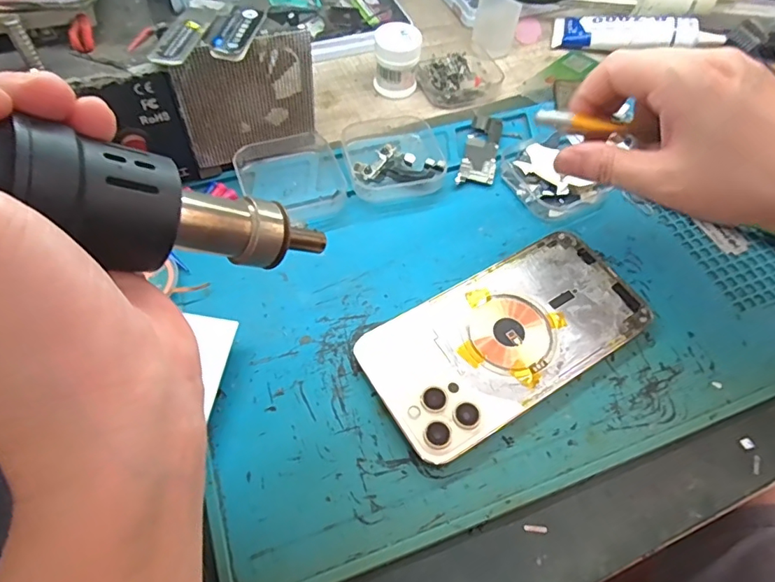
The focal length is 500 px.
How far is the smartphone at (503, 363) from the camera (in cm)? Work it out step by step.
Edges: (387, 409), (608, 266)
Physical size across the view ~ 14.5 cm
Size in the image = sqrt((608 - 387)**2 + (409 - 266)**2) = 263 px
Depth = focal length * physical size / size in the image = 500 * 14.5 / 263 = 27.6 cm
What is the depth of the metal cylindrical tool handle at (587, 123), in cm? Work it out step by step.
Edges: (535, 115), (625, 131)
Physical size across the view ~ 5.0 cm
Size in the image = sqrt((625 - 535)**2 + (131 - 115)**2) = 91 px
Depth = focal length * physical size / size in the image = 500 * 5.0 / 91 = 27.5 cm
